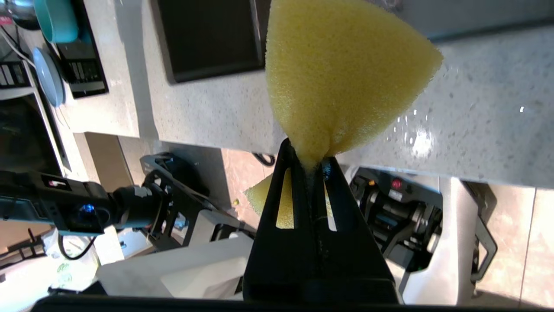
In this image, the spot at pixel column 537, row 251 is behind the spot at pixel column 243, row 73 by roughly 21.3 inches.
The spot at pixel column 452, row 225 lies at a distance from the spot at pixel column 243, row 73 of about 30.7 inches.
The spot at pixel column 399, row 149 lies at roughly 9.4 inches from the camera.
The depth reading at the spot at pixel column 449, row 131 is 8.3 inches.
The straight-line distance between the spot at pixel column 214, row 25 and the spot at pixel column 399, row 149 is 11.6 inches.
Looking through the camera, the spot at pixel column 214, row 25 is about 15.0 inches away.
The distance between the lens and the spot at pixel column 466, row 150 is 8.2 inches.
